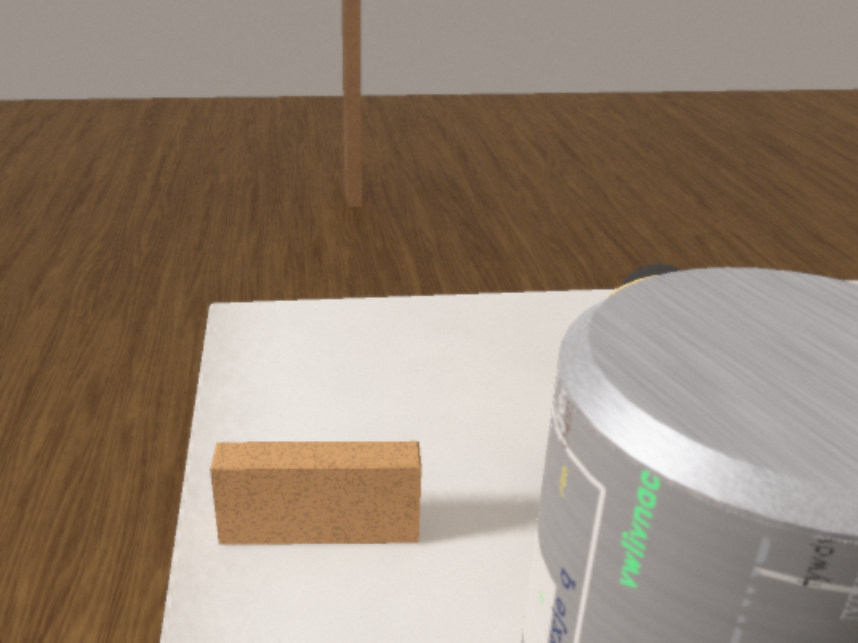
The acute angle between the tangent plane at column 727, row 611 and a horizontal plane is 90 degrees.
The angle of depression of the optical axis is 28 degrees.
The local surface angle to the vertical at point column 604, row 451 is 1 degree.
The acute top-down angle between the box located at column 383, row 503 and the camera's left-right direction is 4 degrees.
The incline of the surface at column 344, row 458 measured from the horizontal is 2 degrees.
